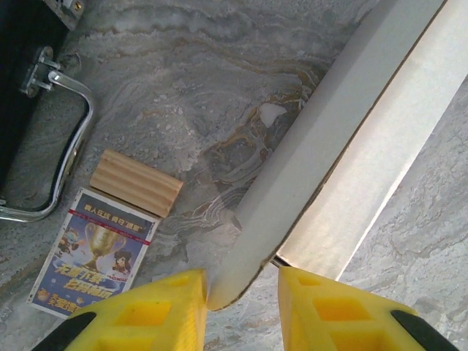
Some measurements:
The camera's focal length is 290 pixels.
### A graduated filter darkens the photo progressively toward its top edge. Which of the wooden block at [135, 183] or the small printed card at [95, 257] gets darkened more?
The wooden block

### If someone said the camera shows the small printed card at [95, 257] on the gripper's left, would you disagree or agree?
Agree

